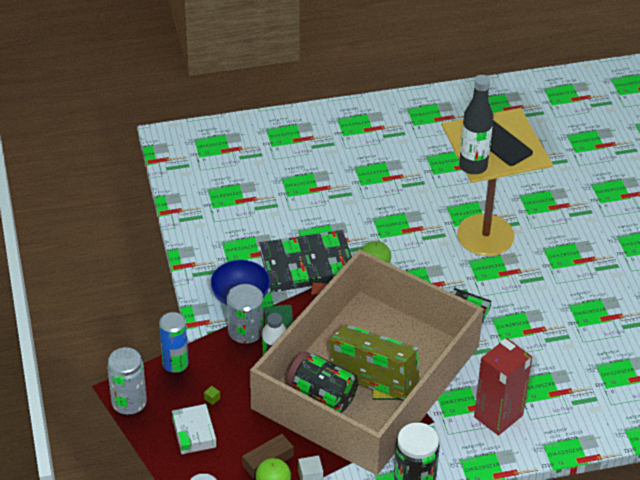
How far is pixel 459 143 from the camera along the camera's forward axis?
11.825ft

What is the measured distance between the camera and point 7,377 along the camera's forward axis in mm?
4296

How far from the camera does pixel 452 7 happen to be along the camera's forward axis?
536.7 centimetres

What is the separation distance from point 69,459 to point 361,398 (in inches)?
38.10

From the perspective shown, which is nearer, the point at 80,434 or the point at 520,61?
the point at 80,434

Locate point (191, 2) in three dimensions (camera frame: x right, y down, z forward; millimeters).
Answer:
(-370, -683, 4923)

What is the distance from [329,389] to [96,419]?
3.298ft

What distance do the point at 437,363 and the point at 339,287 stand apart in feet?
0.995

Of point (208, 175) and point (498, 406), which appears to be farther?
point (208, 175)

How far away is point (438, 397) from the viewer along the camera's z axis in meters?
3.476

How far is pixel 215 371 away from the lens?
3520 mm

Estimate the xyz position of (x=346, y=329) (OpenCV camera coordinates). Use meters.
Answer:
(0.054, 0.181, 3.463)

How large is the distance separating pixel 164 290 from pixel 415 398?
132.0 cm

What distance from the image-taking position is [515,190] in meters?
3.908

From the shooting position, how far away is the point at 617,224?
3836mm

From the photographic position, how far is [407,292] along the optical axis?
3.585 meters

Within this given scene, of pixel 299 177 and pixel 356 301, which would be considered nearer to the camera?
pixel 356 301
